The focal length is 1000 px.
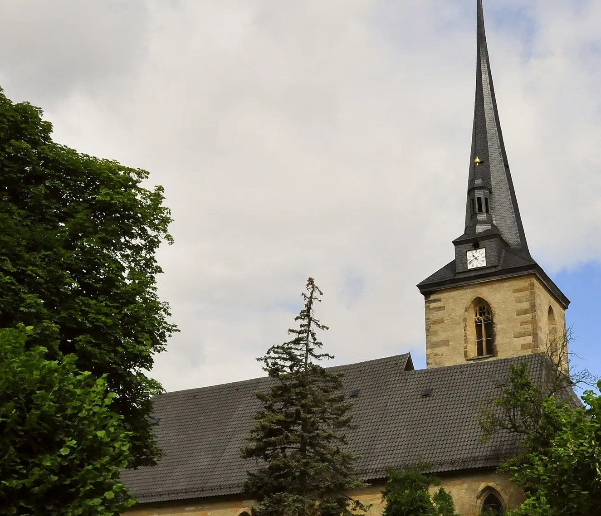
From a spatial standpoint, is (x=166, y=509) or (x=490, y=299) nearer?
(x=166, y=509)

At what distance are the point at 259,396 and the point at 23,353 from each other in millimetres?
15233

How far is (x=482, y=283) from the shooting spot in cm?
4318

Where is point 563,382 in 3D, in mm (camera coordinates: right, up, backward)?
(8043, -3811, -30090)

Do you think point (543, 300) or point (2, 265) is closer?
point (2, 265)

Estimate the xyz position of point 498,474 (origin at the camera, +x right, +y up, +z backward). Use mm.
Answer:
(6021, -6582, -29825)

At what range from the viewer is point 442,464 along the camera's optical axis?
31180 mm

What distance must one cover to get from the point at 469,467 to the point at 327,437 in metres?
5.03

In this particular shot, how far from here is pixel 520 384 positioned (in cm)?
2782

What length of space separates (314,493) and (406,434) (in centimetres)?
654

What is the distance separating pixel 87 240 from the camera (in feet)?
71.4

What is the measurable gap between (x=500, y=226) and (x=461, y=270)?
309 centimetres

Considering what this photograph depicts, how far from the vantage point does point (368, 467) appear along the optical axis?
33.0 metres

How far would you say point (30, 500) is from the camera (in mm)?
13195

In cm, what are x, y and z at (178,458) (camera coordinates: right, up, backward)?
(-465, -761, -3783)

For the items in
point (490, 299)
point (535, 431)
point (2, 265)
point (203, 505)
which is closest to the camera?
point (2, 265)

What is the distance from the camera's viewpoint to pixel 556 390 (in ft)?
93.7

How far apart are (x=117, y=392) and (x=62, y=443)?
8362 mm

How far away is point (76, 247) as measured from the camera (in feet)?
71.7

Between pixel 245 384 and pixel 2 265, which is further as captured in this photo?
pixel 245 384

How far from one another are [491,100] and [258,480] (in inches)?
1087

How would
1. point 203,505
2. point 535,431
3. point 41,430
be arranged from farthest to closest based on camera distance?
1. point 203,505
2. point 535,431
3. point 41,430

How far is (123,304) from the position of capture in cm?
2221
